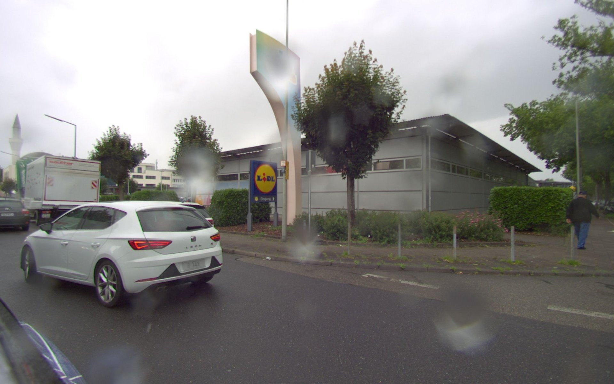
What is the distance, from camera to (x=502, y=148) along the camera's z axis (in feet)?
73.7

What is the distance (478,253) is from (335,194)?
1138 centimetres

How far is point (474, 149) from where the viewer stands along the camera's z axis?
21.2 meters

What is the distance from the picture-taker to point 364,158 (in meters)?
11.7

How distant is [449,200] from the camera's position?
59.6ft

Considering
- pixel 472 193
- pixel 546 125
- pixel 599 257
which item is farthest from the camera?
pixel 546 125

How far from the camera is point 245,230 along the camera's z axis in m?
13.9

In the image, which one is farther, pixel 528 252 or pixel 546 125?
pixel 546 125

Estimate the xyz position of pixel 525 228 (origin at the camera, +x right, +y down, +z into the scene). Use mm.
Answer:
(8699, 1401, 12428)

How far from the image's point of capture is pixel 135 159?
91.4 feet

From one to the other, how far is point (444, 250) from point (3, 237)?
16.0 m

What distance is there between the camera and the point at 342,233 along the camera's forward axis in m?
10.5

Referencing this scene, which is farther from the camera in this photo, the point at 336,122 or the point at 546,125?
the point at 546,125

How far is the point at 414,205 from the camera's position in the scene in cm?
1599

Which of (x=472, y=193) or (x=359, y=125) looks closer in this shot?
(x=359, y=125)

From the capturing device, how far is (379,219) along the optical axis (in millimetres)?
10181

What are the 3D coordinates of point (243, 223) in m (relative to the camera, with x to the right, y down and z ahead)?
(-2.91, 1.56, 15.88)

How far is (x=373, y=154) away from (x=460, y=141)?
32.5 ft

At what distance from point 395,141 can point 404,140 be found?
0.49 meters

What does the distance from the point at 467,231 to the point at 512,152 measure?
18.9 metres

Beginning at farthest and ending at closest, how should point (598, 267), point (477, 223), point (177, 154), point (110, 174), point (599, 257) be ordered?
1. point (110, 174)
2. point (177, 154)
3. point (477, 223)
4. point (599, 257)
5. point (598, 267)

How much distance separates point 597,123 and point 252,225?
74.2ft

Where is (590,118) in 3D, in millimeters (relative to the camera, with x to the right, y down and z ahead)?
(18506, -4531, 20472)
